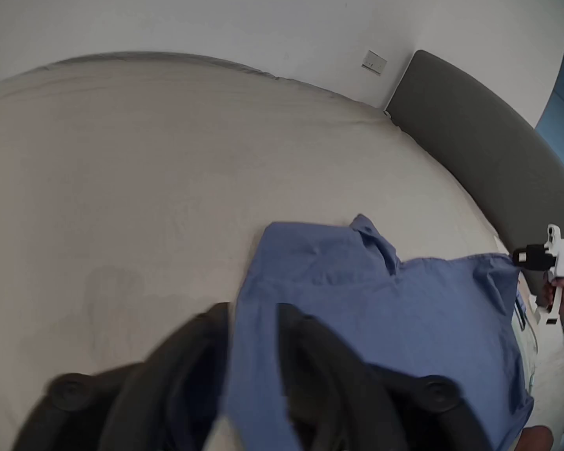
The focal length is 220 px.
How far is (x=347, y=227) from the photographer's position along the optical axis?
0.286 meters

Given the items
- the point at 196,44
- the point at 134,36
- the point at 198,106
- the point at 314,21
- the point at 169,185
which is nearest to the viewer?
the point at 169,185

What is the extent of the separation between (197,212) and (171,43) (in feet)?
2.436

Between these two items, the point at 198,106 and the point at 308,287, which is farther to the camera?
the point at 198,106

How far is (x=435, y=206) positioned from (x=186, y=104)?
65.3 cm

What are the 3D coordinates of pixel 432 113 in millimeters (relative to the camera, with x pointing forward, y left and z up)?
(932, -833, 573)

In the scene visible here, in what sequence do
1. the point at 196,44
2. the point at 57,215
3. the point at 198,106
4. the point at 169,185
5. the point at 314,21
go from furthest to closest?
1. the point at 314,21
2. the point at 196,44
3. the point at 198,106
4. the point at 169,185
5. the point at 57,215

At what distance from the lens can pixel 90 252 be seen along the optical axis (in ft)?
0.490

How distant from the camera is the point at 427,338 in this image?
0.235 metres

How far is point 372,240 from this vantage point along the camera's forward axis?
0.287 meters

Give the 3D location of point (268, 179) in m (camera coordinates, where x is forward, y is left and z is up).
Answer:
(0.309, 0.018, 0.064)

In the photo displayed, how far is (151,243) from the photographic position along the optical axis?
0.183 metres

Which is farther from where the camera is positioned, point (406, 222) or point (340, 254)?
point (406, 222)

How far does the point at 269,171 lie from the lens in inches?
12.71

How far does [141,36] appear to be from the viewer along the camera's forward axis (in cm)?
45.5

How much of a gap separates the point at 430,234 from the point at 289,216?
0.327 metres

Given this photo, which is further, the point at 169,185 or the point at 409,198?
the point at 409,198

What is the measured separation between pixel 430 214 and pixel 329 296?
0.404 m

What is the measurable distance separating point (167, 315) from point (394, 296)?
25.9 centimetres

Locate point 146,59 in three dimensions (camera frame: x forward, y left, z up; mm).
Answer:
(516, 447, 568)

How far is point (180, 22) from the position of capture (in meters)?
0.482

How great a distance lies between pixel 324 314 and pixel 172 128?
34.2 centimetres

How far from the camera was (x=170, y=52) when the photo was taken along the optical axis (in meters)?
0.554
